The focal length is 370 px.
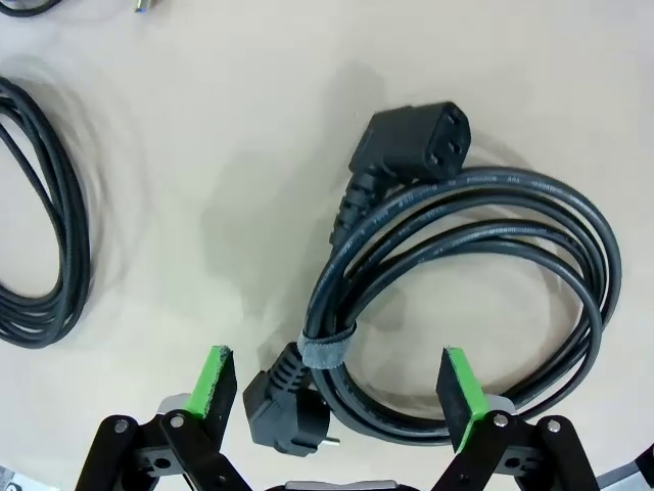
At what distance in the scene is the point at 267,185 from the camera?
0.467 feet

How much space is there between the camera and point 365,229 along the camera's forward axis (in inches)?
4.56

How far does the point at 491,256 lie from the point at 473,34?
0.307 ft

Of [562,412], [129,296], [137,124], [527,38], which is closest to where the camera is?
[527,38]

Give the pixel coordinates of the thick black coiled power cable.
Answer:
[460,219]

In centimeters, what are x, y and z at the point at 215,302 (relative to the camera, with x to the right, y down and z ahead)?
(-5.3, 2.3, 16.6)

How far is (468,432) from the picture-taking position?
3.64 inches

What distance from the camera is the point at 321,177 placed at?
14.0cm

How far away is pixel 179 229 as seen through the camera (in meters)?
0.151

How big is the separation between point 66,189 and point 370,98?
134 mm

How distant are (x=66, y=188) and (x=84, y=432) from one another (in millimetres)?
218

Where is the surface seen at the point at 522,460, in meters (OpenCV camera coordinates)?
(0.054, 0.057, 0.080)

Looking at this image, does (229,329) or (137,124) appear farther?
(229,329)

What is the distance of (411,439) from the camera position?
0.575 feet

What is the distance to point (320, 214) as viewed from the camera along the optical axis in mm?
147

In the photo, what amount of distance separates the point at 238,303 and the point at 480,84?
0.459 feet

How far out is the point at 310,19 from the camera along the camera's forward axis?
11.5 cm
